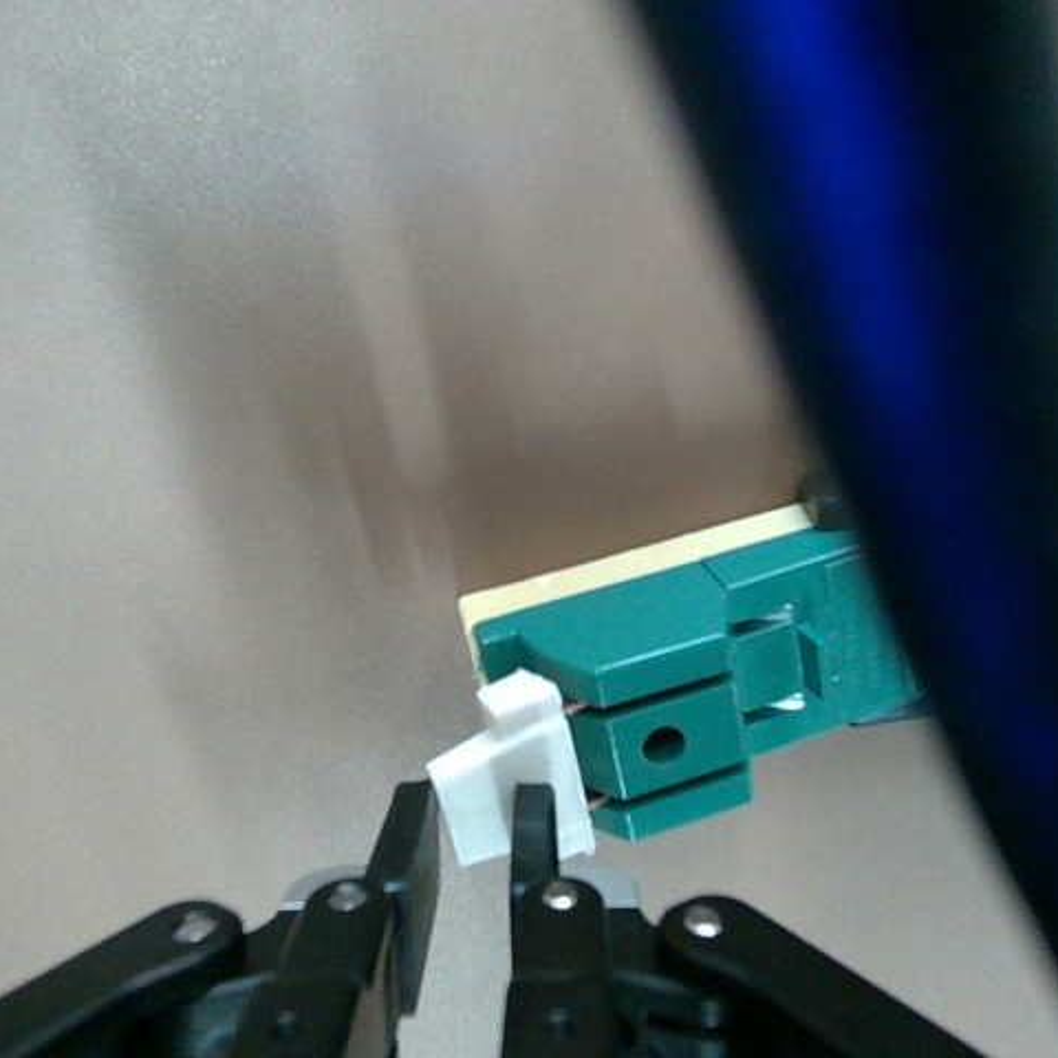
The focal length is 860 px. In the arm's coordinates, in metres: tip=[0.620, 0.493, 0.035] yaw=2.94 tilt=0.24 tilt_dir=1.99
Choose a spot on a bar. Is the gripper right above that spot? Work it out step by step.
Bar: pixel (516, 772)
Spot straight below the gripper: (473, 842)
Offset right in the picture: about 0.008 m
Offset up in the picture: about 0.017 m
Picture right, in the arm's axes = (cos(yaw), sin(yaw)) = (cos(2.94), sin(2.94)) = (-0.980, 0.200)
Picture up, in the arm's axes = (-sin(yaw), cos(yaw)) = (-0.200, -0.980)
Move = offset right * picture right + offset up * picture up = 0.008 * (-0.980, 0.200) + 0.017 * (-0.200, -0.980) = (-0.011, -0.015) m
Goal = tip + move = (0.620, 0.493) + (-0.011, -0.015) = (0.609, 0.478) m
Distance to move = sqrt((-0.011)^2 + (-0.015)^2) = 0.019 m
Lined up (within 0.02 m)? 0.019 < 0.02, so yes
